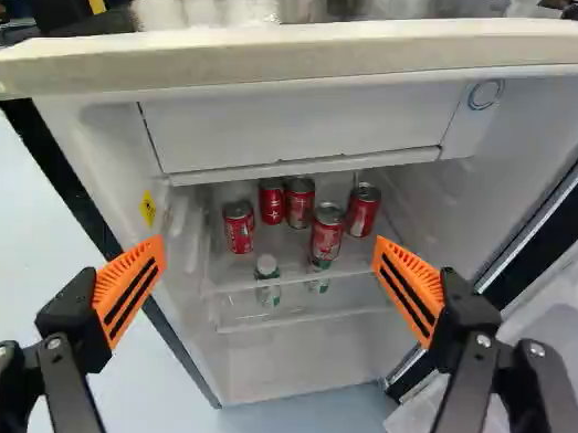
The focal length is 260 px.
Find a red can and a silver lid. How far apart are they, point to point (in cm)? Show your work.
Red can: at (364, 202), depth ≈ 48.0 cm
Silver lid: at (329, 213), depth ≈ 46.0 cm
Difference across the image ≈ 6.9 cm
Depth difference = 48.0 − 46.0 = 2.0 cm
Distance = √(difference across the image² + depth difference²) = √(6.9² + 2.0²) = 7.2 cm
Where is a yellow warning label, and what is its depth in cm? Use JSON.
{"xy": [147, 208], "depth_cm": 26.9}
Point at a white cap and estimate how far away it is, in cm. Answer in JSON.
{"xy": [265, 261], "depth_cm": 51.6}
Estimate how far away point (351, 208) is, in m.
0.505
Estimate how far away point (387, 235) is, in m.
0.538
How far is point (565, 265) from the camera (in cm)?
24.0
